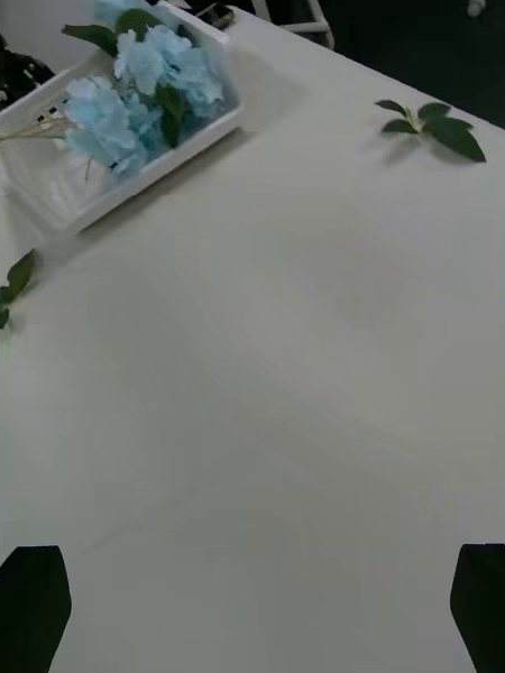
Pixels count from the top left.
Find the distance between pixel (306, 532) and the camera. 35.7 cm
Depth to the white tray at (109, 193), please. 63.2 cm
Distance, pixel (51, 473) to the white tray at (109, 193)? 39.0 cm
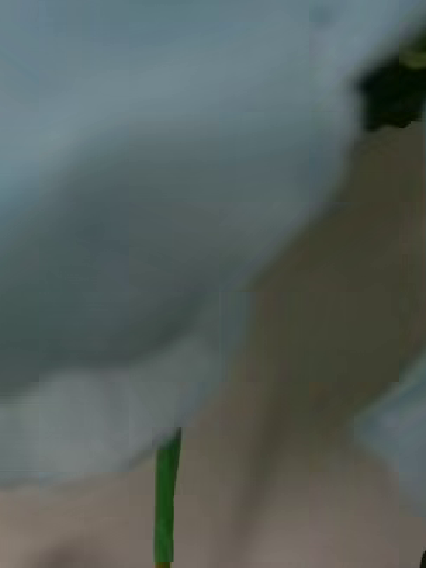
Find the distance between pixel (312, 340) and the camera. 12.1 cm
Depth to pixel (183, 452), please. 12.2 cm
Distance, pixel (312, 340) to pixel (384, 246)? 2.6 cm
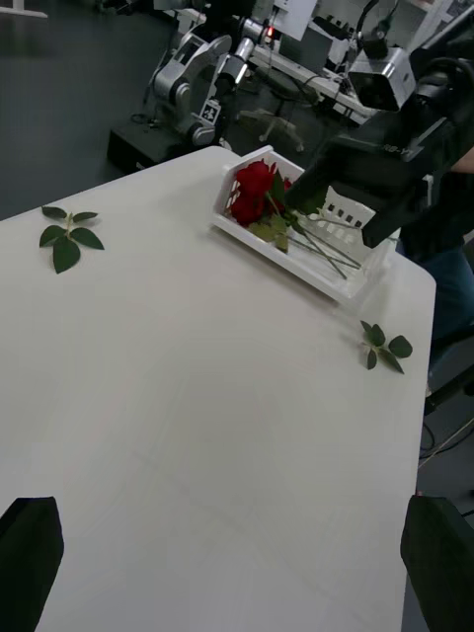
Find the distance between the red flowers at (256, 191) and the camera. 79.2 cm
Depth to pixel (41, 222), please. 62.9 cm
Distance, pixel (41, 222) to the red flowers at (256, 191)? 40.8 cm
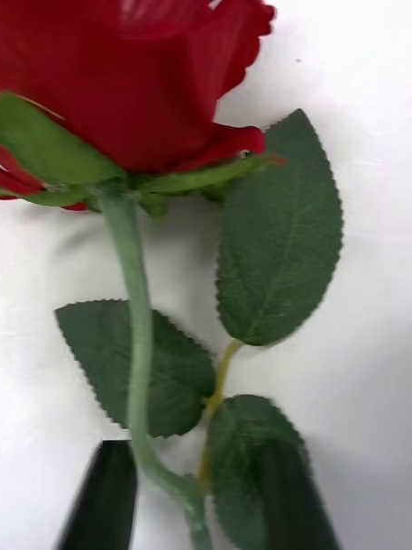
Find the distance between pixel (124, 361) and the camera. 10.1 cm
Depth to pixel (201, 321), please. 11.4 cm
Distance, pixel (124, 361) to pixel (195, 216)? 5.0 cm
